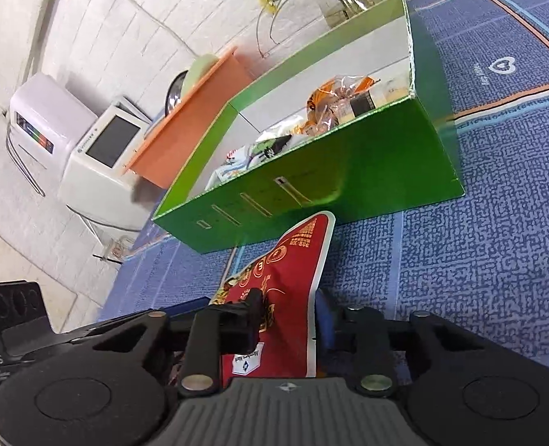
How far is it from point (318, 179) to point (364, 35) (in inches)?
8.09

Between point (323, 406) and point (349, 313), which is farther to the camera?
point (349, 313)

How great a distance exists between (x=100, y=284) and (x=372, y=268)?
47.44 inches

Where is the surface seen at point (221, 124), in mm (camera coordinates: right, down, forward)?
(-72, -131, 392)

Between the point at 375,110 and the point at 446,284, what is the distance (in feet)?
0.285

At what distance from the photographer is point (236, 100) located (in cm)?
39.6

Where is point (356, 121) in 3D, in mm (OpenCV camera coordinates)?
(36, -46, 128)

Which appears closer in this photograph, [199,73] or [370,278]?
[370,278]

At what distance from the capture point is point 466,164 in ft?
0.501

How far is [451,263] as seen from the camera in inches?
5.10

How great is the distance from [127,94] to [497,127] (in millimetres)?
912

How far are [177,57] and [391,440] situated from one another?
0.784 metres

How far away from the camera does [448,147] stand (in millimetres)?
133

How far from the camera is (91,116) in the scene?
763mm

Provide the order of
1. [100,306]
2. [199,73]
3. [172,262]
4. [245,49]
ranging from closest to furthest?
[172,262] < [199,73] < [245,49] < [100,306]

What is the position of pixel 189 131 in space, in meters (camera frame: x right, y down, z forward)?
(-0.142, -0.150, 0.476)

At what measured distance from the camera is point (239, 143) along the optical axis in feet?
1.335

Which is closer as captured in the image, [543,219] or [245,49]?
[543,219]

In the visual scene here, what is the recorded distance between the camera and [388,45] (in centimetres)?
26.2

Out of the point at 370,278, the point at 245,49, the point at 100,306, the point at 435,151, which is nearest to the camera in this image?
the point at 435,151

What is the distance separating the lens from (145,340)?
7.2cm

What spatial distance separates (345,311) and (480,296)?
0.229ft

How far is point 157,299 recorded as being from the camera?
364 millimetres
